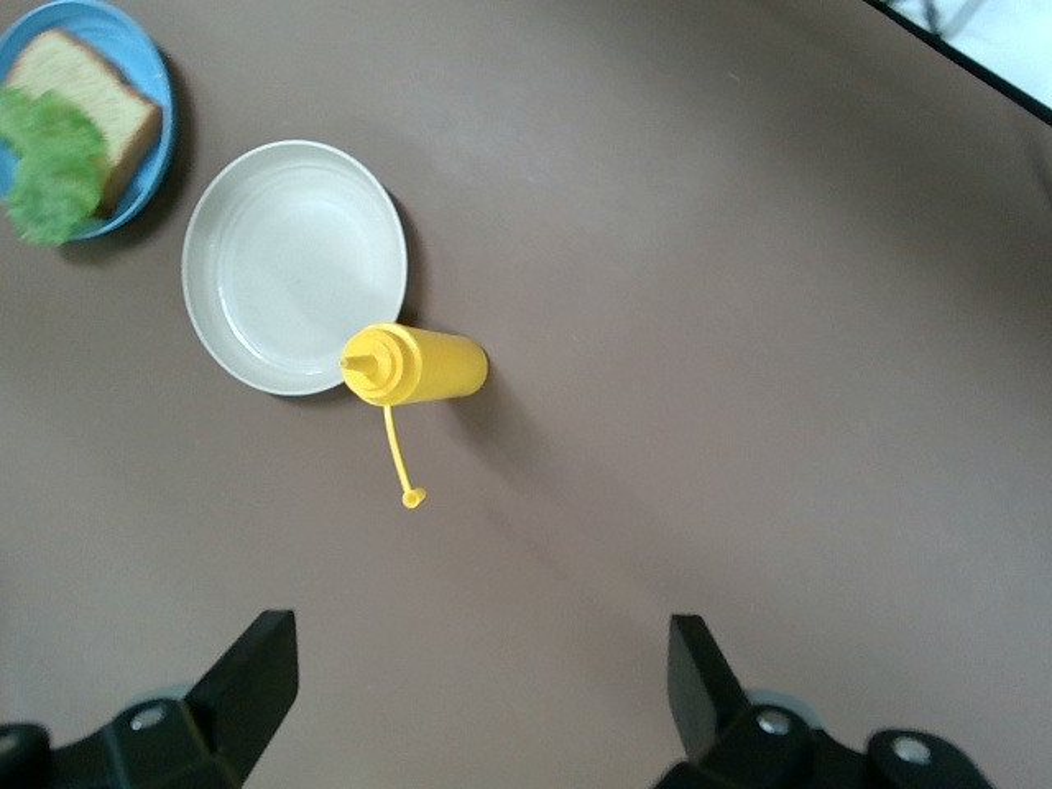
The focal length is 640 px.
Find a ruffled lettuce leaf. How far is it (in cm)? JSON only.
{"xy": [51, 181], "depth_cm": 52.4}
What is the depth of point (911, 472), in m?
0.427
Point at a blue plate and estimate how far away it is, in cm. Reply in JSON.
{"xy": [153, 91], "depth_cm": 53.2}
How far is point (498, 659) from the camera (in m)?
0.501
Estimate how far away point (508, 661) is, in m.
0.499
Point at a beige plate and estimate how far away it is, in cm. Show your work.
Location: (295, 265)
Edge pixels: (212, 357), (369, 173)
Size in pixels = sqrt((369 - 212)**2 + (357 - 173)**2) = 242 px
Physical size ~ 19.8 cm
Distance = focal length * physical size / size in pixels = 640 * 19.8 / 242 = 52.4 cm
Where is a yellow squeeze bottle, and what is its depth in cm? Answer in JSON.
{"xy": [421, 364], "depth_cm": 37.1}
